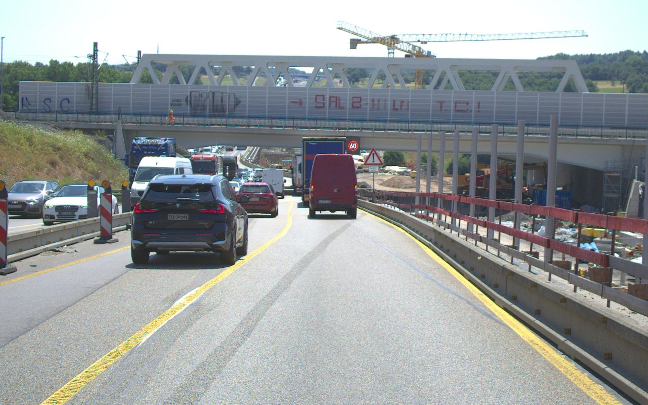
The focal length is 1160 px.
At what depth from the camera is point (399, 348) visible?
34.4 ft

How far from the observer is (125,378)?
8735 millimetres

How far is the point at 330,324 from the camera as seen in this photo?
1219 centimetres

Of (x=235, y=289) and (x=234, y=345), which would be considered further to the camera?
(x=235, y=289)

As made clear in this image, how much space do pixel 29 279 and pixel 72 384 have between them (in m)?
8.88

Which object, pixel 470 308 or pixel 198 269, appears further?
pixel 198 269

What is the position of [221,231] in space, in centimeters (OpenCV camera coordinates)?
(-169, 55, 1952)

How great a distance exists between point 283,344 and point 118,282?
21.7 feet

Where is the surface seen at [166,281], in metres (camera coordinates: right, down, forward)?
(-2.27, 1.21, 16.90)

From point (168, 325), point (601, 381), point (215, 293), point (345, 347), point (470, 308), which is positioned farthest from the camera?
point (215, 293)

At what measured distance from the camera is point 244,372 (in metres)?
9.17

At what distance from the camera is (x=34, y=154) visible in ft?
254

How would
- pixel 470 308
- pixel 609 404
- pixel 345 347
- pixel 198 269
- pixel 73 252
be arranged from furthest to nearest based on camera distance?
pixel 73 252
pixel 198 269
pixel 470 308
pixel 345 347
pixel 609 404

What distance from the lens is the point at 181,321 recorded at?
1231 centimetres

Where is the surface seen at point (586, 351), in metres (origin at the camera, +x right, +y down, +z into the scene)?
(2.21, 1.27, 9.65)

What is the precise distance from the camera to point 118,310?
43.2 feet

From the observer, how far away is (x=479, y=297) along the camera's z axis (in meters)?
15.3

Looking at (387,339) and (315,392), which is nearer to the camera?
(315,392)

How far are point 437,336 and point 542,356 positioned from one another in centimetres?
137

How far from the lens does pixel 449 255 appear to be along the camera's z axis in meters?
23.6

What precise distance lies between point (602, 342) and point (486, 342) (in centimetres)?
179

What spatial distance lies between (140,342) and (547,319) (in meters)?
4.14

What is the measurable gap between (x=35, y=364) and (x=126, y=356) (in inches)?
32.6
